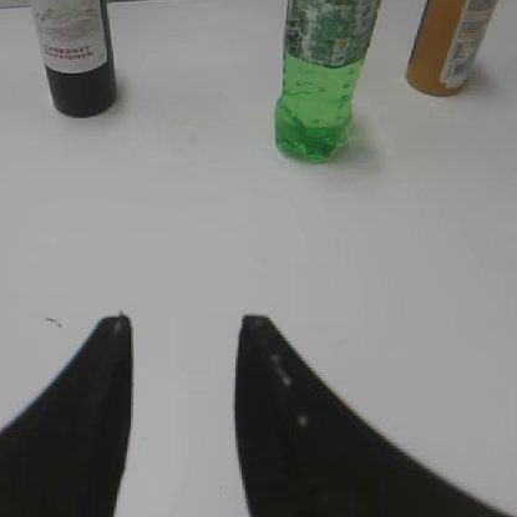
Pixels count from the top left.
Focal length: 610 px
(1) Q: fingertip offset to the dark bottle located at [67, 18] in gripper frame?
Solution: 8.7 cm left, then 3.8 cm up, then 40.2 cm forward.
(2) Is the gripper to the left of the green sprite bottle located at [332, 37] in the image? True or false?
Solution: True.
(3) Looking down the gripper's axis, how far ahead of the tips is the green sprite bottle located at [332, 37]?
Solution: 32.8 cm.
